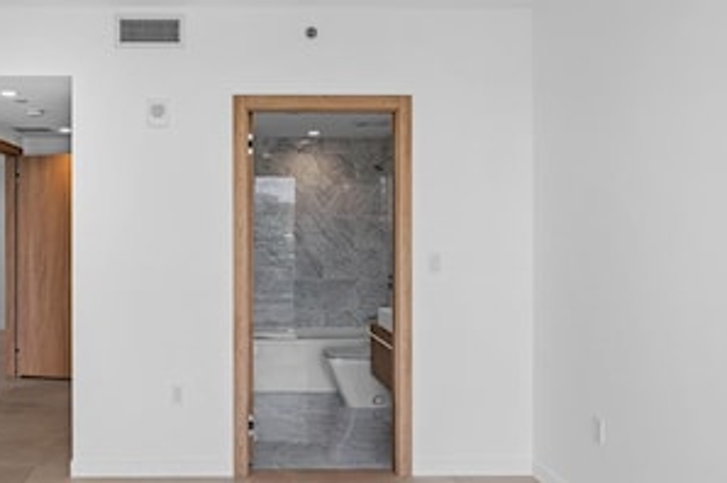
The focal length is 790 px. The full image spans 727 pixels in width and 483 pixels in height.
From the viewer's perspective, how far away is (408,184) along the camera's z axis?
4547 mm

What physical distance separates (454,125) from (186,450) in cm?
236

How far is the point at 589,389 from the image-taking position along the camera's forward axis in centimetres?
402

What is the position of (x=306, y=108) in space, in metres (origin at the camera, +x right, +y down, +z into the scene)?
(-0.34, -0.75, 4.46)

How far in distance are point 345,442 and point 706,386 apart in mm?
2671

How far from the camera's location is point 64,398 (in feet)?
19.8

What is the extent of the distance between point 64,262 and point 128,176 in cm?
289

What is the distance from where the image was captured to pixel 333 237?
8.01 meters

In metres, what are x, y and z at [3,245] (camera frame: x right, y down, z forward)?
(-3.49, 0.04, 7.20)

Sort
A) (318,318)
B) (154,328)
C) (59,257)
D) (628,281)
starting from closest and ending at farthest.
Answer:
(628,281)
(154,328)
(59,257)
(318,318)

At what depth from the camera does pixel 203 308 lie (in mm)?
4347

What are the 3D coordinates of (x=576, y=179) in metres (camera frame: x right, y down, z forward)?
(1.01, -0.31, 4.13)

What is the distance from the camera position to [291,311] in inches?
311

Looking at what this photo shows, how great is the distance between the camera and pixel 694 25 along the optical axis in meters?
3.16

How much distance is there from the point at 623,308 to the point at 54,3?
10.5 feet

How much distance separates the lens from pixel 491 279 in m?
4.64

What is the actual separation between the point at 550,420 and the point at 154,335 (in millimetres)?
2175

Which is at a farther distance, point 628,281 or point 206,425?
point 206,425

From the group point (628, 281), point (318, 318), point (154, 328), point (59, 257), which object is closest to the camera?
point (628, 281)

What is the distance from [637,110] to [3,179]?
5987 millimetres

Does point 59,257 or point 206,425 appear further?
point 59,257

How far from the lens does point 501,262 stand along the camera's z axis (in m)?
4.65
